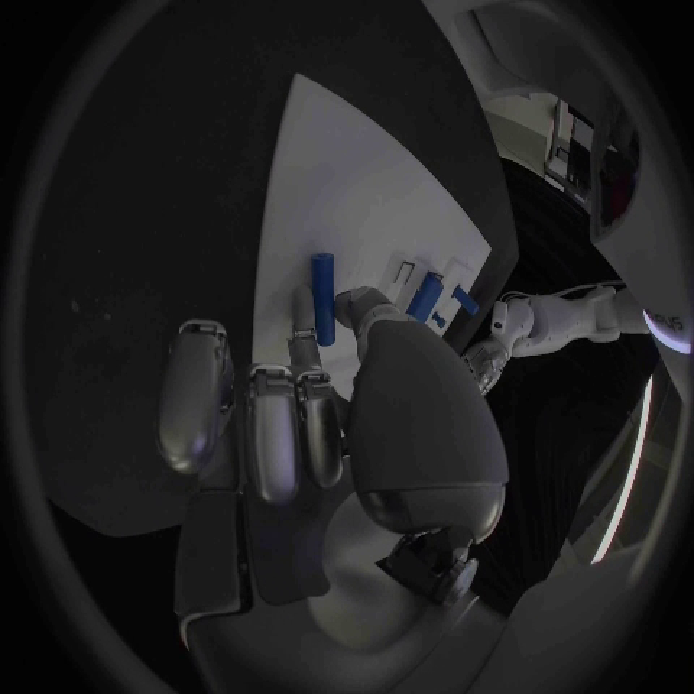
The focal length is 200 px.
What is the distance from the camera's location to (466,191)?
0.546ft

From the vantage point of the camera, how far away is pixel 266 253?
4.08 inches

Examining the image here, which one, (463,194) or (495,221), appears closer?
(463,194)

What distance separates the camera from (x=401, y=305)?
0.647ft

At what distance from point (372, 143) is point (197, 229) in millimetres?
107

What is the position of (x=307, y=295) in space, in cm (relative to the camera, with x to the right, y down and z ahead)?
(-2.4, -2.8, 13.1)

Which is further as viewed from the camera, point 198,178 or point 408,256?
point 408,256

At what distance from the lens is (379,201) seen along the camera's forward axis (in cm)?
12.4

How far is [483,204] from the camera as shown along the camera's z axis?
0.199 m

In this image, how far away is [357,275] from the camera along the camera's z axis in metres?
0.155

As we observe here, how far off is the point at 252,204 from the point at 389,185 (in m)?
0.094

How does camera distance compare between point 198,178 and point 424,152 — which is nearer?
point 198,178

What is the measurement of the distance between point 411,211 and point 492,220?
0.732 ft

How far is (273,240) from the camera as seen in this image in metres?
0.102

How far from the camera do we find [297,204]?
9.7cm

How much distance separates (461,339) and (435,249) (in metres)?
0.412

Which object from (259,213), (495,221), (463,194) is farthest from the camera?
(495,221)

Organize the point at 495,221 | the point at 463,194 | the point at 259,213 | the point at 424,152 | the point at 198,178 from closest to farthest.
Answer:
1. the point at 198,178
2. the point at 259,213
3. the point at 424,152
4. the point at 463,194
5. the point at 495,221

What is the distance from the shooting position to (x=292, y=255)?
114 mm

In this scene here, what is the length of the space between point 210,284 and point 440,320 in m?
0.276

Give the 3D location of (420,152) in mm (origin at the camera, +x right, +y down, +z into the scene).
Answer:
(59, -118, 113)

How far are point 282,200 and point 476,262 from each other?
12.95 inches

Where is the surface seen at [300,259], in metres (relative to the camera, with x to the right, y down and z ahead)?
(-0.027, -0.045, 0.119)
